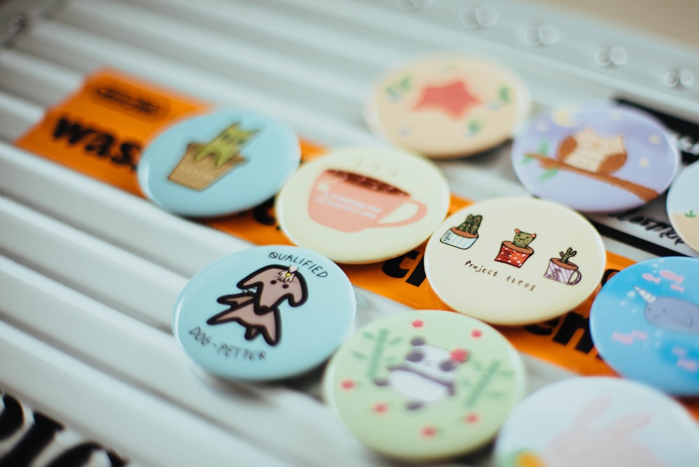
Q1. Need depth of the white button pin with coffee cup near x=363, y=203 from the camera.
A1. 24.2 cm.

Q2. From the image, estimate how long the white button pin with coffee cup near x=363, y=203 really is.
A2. 4.5 cm.

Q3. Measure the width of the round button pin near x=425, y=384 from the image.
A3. 4.4 cm.

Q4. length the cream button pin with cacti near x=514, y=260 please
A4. 4.3 cm.

